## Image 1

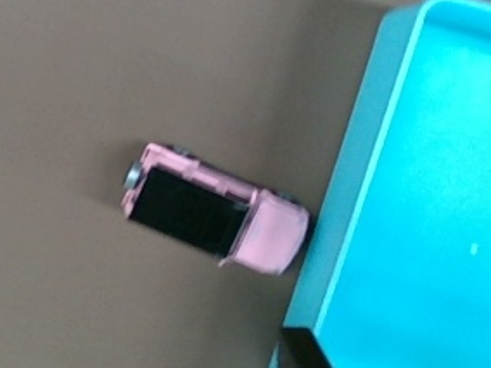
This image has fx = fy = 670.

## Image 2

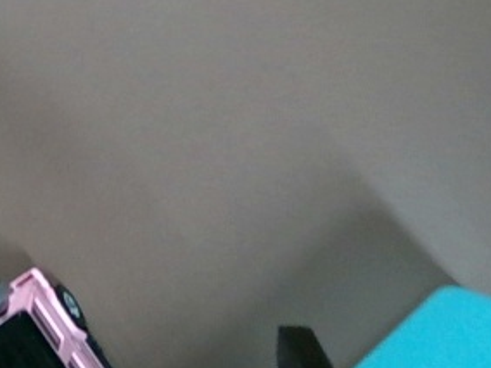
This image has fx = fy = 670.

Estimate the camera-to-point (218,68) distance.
30.3 cm

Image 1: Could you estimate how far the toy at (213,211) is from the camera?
44.9 cm

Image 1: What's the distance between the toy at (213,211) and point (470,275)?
19.7 cm

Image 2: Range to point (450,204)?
32.7 cm

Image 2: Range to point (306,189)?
31.6 cm

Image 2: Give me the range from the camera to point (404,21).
31.4 cm

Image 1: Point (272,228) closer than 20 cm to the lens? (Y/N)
N

